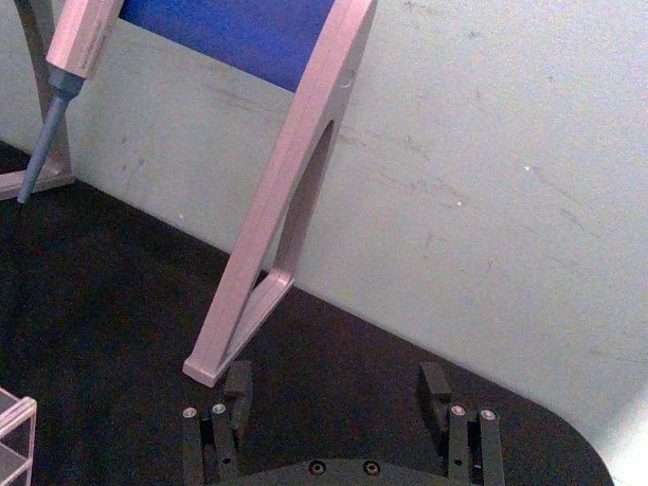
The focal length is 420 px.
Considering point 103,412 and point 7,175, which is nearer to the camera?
point 103,412

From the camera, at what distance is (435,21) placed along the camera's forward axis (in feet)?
1.11

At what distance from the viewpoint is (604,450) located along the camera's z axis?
1.390ft

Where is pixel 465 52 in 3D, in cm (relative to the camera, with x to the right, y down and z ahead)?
(11.5, -15.6, 34.0)

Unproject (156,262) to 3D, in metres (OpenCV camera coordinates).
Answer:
(-0.162, 0.018, 0.399)

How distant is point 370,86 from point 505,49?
11.1cm

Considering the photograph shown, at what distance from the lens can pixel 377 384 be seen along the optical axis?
360 mm

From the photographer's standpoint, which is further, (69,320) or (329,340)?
(329,340)

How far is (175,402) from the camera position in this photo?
0.904 ft

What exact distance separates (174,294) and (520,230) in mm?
314

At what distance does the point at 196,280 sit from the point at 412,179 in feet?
0.73

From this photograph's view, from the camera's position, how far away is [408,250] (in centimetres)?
40.7

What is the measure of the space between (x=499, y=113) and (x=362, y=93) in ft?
0.38

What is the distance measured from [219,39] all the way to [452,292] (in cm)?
30.1

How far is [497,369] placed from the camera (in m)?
0.42

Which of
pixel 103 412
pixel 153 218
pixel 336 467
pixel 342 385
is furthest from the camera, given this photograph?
pixel 153 218

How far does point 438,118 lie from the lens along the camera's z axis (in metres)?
0.36

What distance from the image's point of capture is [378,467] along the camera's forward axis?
10.2cm

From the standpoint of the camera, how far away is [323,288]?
0.44 metres

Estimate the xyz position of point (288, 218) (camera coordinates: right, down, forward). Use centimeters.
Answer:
(-3.2, -2.2, 37.3)

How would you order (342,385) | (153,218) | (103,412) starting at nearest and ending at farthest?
(103,412) → (342,385) → (153,218)

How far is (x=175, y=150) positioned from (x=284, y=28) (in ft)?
0.77

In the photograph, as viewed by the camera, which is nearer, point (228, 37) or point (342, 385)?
point (228, 37)
